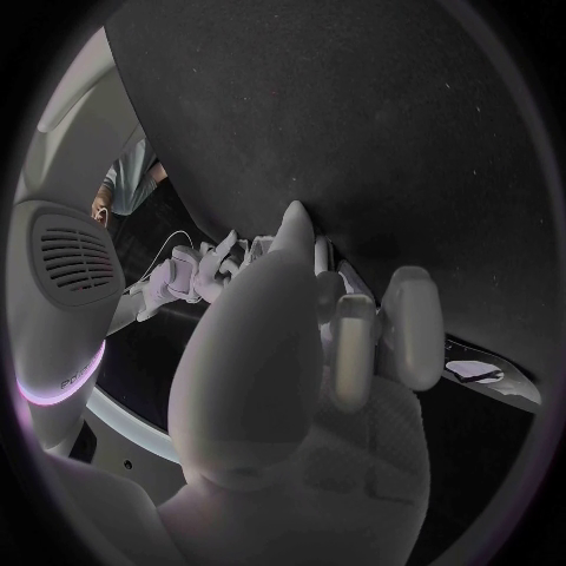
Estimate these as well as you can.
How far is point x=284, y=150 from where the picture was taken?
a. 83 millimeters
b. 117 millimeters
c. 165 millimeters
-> a
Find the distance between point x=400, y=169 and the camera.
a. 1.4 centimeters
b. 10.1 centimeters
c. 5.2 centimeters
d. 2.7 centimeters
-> c
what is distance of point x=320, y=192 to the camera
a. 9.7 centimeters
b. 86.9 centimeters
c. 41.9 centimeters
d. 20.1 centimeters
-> a
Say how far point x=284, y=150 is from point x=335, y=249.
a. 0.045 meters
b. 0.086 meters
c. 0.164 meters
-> b
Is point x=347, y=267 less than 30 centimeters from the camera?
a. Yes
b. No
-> a
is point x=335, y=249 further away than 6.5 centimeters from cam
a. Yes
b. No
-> a
